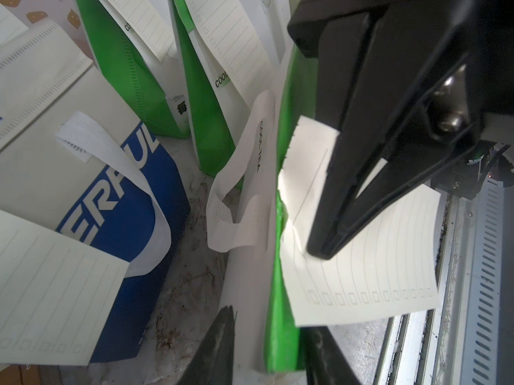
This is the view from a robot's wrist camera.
- tool tip to the cream ruled takeout receipt at [366, 277]: 46mm.
